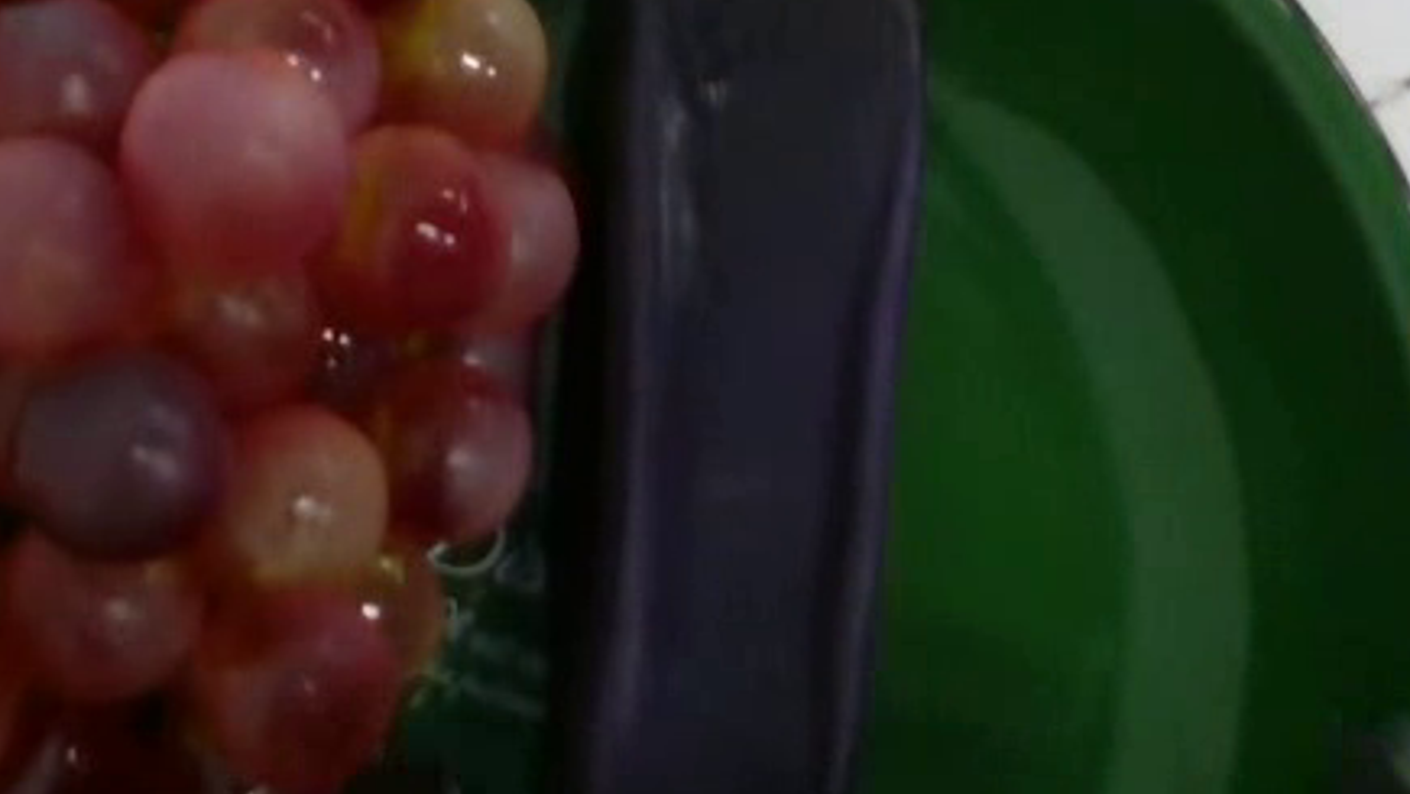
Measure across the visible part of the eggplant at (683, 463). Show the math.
Real size ≈ 3.7 cm
Opposite edges: (566, 451), (889, 485)
Apparent size = √((889 − 566)² + (485 − 451)²) = 325 px
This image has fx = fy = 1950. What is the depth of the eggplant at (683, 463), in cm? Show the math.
Distance from the camera = focal length × real size ÷ apparent size = 1950 × 3.7 ÷ 325 = 22.2 cm
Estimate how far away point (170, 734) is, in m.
0.205
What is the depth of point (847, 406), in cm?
21.3
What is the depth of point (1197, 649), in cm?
24.0
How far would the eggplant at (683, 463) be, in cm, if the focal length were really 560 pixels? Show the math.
Distance from the camera = focal length × real size ÷ apparent size = 560 × 3.7 ÷ 325 = 6.4 cm
